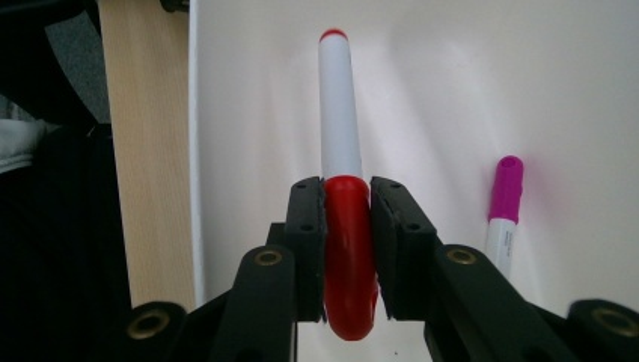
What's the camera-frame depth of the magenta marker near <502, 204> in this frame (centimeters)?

Approximately 20.5 centimeters

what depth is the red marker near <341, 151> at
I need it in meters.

Approximately 0.108 meters

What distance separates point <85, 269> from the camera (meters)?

Approximately 0.277 meters

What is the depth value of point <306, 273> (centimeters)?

Approximately 7.3 centimeters

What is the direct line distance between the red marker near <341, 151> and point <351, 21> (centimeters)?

Approximately 16.6 centimeters

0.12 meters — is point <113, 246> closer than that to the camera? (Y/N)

N

